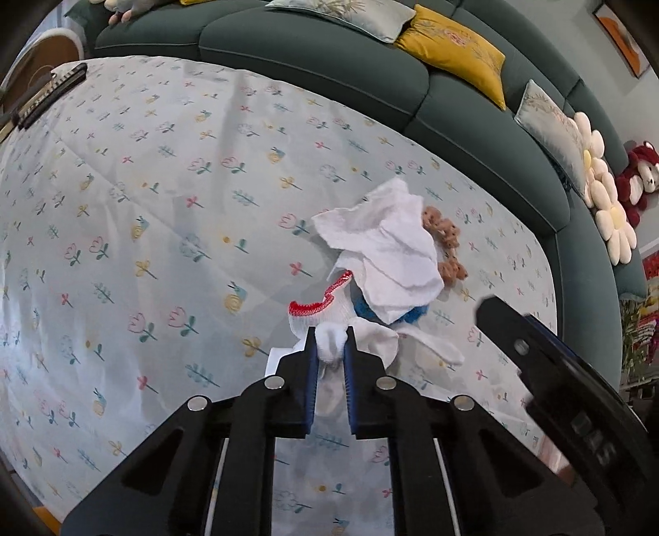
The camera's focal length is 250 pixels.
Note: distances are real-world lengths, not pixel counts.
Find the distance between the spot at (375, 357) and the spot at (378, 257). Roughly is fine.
Roughly 9 cm.

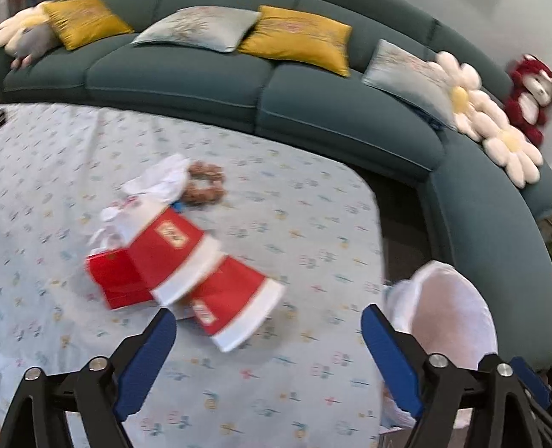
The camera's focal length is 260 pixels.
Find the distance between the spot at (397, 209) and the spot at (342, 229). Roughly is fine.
Roughly 90 cm.

